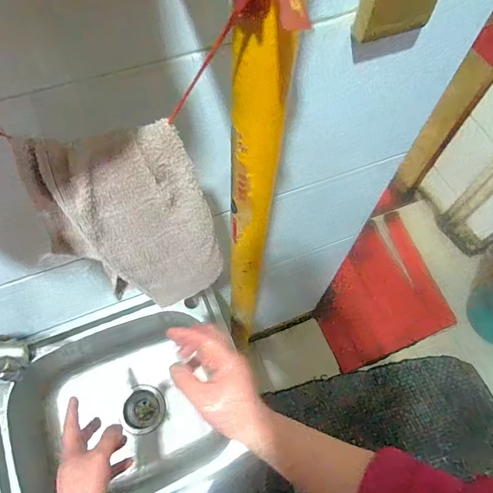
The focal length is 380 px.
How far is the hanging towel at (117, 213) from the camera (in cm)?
39.2
